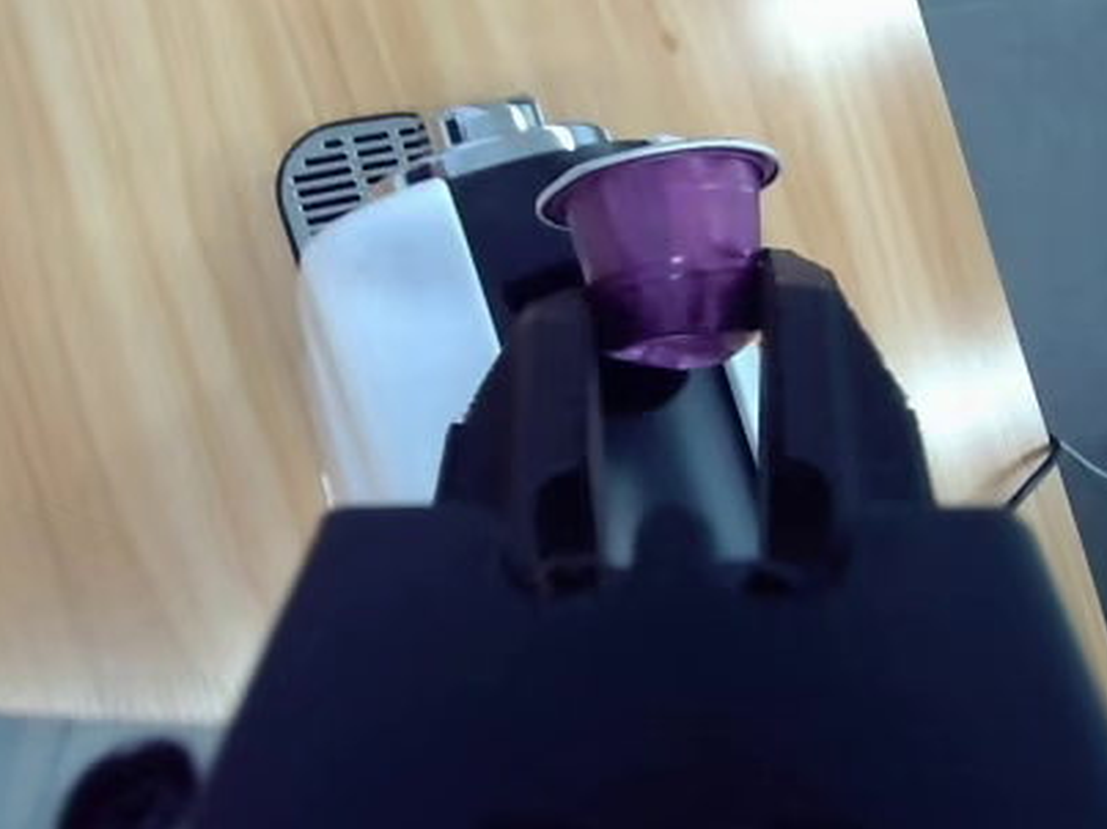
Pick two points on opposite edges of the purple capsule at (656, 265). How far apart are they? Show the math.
True size ≈ 3.2 cm
Endpoints: (656, 144), (656, 366)
Size in the image = 366 − 144 = 222 px
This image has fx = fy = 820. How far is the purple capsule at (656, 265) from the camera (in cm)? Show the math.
Distance = focal length × true size ÷ size in the image = 820 × 3.2 ÷ 222 = 11.8 cm
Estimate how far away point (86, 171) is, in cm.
31.9
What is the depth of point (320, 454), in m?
0.344
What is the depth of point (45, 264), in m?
0.310
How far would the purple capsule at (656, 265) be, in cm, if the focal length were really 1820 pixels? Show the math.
Distance = focal length × true size ÷ size in the image = 1820 × 3.2 ÷ 222 = 26.2 cm
